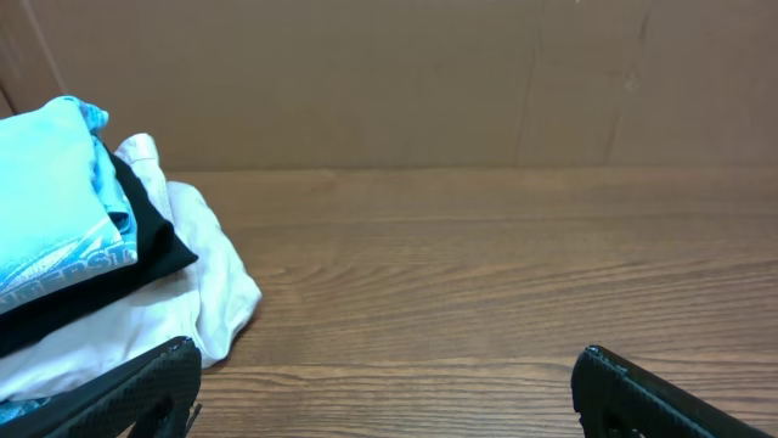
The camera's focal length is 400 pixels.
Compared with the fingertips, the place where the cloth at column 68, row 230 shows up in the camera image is higher.
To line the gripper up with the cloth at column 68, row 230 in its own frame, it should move 0.181 m left and 0.030 m down.
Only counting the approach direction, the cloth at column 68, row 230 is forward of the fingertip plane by 0.124 m.
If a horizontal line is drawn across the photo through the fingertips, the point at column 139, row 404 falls below it.
